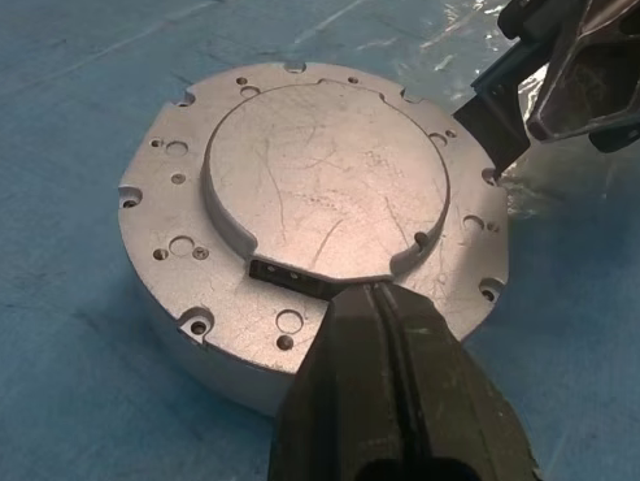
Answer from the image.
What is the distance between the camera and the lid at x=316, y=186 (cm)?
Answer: 11.4 centimeters.
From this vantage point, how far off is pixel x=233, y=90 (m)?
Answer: 0.139 meters.
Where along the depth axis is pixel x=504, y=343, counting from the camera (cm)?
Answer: 14.5 centimeters.
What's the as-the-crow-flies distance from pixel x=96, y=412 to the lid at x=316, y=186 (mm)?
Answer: 76 millimeters.
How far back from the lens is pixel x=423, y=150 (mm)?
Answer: 127 millimeters.
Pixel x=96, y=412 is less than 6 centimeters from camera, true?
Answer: No.
